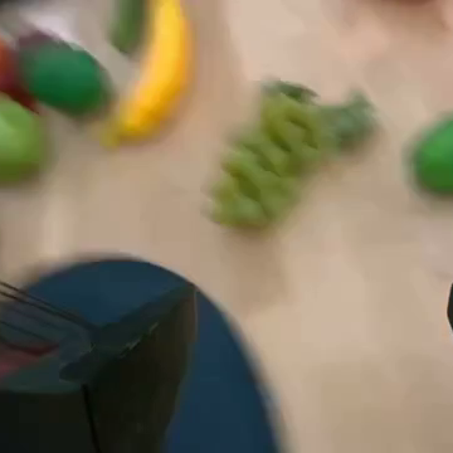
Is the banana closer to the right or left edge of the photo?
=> left
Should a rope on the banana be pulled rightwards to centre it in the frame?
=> yes
